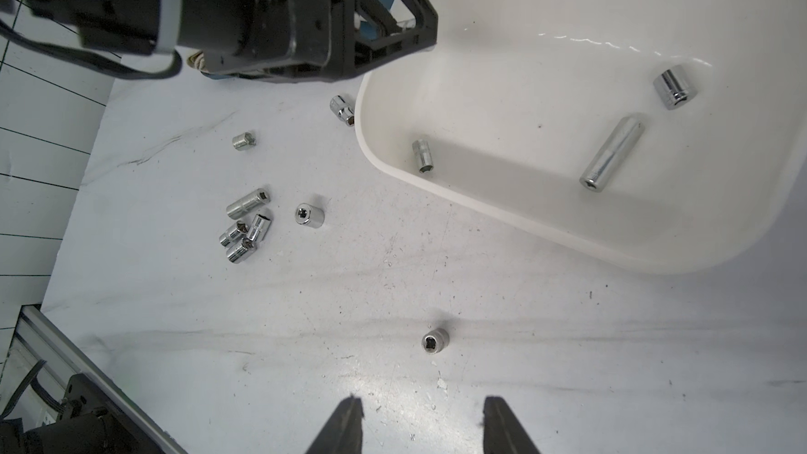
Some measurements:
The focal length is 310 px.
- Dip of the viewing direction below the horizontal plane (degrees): 63 degrees
